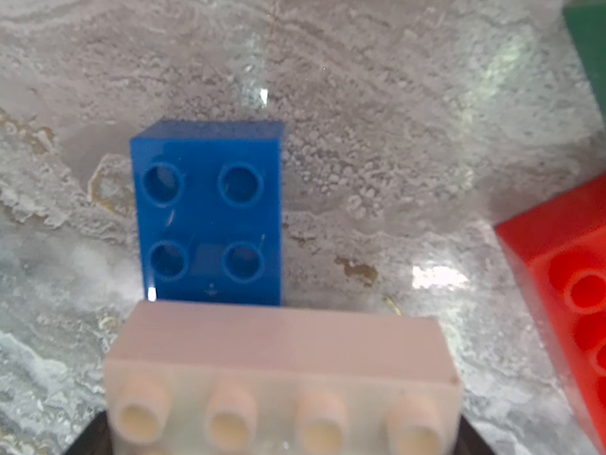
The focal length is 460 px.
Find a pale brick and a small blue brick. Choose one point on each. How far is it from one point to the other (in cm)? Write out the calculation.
Pale brick: pixel (285, 364), depth: about 8.3 cm
Small blue brick: pixel (209, 213), depth: about 9.9 cm
Offset in the image plane: about 2.9 cm
Depth offset = 9.9 - 8.3 = 1.6 cm
Distance = sqrt(offset in the image plane^2 + depth offset^2) = sqrt(2.9^2 + 1.6^2) = 3.3 cm
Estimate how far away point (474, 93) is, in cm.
10.8
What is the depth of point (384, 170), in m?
0.11
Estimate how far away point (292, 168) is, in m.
0.12
